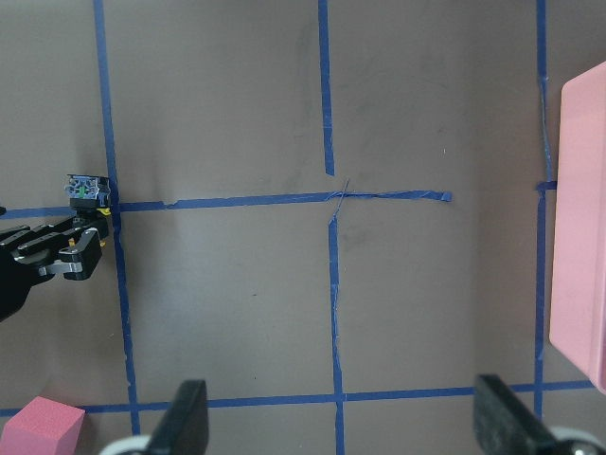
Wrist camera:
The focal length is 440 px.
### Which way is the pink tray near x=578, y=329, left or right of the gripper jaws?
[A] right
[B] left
A

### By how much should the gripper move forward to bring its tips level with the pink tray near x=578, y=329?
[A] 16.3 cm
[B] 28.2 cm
B

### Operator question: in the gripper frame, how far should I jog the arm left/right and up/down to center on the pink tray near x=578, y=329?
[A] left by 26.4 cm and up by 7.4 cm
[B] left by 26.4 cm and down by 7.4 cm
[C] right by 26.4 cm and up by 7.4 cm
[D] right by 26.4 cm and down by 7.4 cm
D

